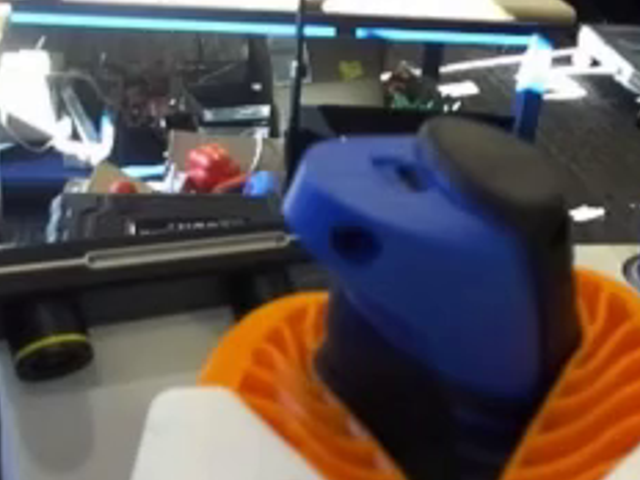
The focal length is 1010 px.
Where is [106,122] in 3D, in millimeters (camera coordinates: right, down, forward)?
(-635, -352, 3137)

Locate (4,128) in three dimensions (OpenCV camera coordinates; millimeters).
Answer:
(-906, -323, 3053)

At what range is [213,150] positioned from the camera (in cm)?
135.1

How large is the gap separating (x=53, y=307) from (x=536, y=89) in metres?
2.40

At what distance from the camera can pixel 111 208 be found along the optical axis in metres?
0.93

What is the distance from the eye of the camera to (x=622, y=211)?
11.616 ft

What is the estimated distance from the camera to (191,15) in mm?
2311

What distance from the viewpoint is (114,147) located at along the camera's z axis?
305.8 cm

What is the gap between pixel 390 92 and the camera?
3110 mm

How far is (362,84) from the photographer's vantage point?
3030 mm

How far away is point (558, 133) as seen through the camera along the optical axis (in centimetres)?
419.0

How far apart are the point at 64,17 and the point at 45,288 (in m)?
2.08

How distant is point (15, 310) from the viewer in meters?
0.31

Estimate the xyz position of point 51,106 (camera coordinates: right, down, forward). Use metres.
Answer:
(-0.798, -0.401, 3.148)
